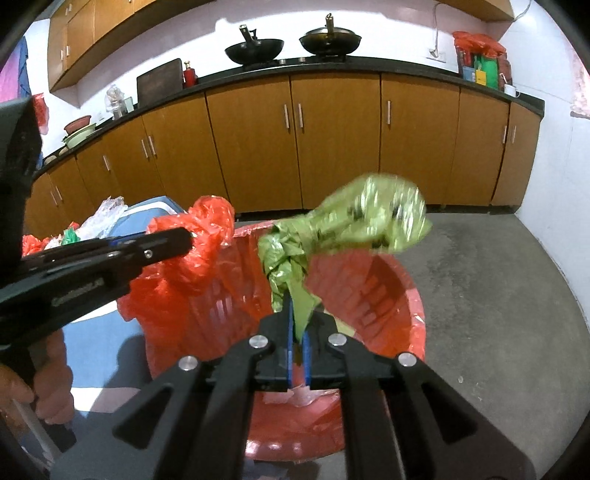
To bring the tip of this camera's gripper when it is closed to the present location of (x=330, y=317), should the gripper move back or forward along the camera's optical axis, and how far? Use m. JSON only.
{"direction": "back", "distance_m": 0.030}

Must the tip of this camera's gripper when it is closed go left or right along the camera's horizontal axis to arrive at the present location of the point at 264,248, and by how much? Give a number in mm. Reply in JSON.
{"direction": "left", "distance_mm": 18}

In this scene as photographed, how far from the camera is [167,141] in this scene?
933 millimetres

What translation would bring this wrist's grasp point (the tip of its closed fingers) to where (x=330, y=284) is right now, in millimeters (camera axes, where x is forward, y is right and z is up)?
(202, 54, -28)

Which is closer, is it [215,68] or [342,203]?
[342,203]

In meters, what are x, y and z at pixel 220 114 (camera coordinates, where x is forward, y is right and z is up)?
(0.858, -0.325, 0.563)

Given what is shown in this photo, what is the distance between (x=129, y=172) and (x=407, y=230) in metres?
1.428

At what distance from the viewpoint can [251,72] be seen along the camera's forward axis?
733mm

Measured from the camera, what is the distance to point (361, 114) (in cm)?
83.0

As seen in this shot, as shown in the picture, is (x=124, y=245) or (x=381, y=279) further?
(x=381, y=279)

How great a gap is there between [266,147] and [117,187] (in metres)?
1.018

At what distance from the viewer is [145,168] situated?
102.4 cm

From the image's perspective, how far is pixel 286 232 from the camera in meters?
0.132

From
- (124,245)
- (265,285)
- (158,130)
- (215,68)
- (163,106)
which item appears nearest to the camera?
(124,245)

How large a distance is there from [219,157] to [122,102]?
43.25 inches

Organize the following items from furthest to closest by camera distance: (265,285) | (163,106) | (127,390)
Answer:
(163,106) → (265,285) → (127,390)

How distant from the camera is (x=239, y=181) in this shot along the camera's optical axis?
107.4 cm

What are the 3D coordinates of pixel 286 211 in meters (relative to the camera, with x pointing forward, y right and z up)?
(1.205, -0.038, 0.160)

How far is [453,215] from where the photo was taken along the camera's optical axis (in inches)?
42.87

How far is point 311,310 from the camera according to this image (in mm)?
104

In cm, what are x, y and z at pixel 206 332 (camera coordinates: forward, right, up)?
(26.8, -11.6, -12.2)

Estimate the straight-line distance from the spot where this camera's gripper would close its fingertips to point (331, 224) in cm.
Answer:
5.4

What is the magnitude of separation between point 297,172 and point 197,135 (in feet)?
1.699

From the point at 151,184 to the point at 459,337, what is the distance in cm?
161.6

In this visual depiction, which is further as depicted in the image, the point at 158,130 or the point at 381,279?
the point at 158,130

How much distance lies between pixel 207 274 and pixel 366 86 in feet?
3.160

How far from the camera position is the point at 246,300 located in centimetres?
33.6
